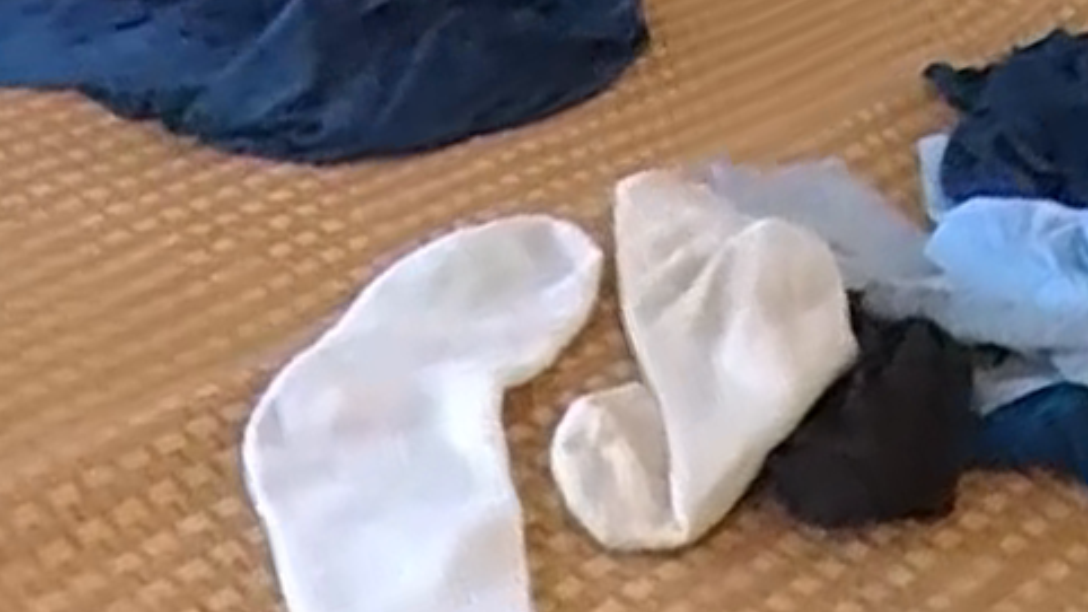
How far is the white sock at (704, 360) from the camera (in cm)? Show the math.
Opposite edges: (707, 184), (615, 551)
True size ≈ 15.2 cm
Size in the image = √((707 - 615)² + (551 - 184)²) = 378 px
Focal length ≈ 1720 px
Depth = focal length · true size / size in the image = 1720 · 15.2 / 378 = 69.2 cm
